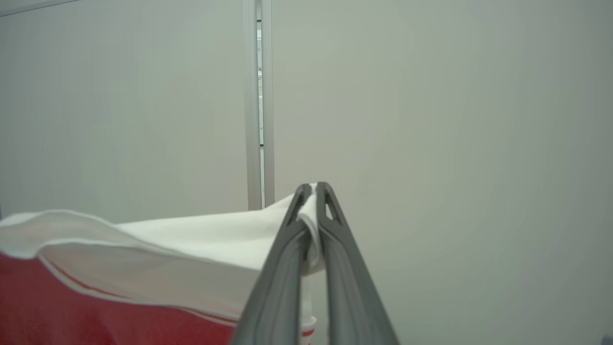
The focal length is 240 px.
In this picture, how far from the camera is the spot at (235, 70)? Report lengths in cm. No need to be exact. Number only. 69
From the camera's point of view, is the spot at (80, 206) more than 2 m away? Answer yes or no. No.
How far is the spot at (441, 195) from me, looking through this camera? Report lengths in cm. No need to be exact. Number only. 63
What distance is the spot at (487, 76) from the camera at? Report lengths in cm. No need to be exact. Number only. 60
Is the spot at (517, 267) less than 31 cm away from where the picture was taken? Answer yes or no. No.
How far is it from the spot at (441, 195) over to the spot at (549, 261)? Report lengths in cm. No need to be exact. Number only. 33
